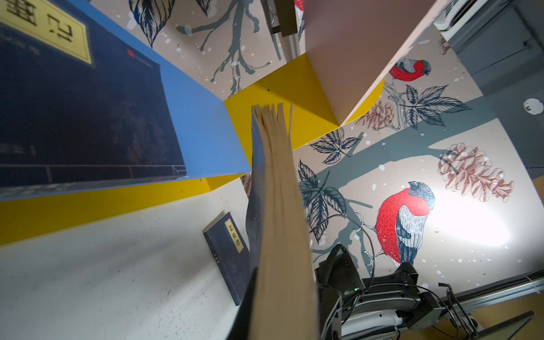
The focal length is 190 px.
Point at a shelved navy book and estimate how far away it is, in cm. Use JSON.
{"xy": [87, 133], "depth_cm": 12.5}
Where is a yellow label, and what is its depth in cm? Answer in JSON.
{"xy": [229, 225], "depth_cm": 55.7}
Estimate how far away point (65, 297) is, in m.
0.206
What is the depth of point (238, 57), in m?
0.663
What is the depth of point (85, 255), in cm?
23.6
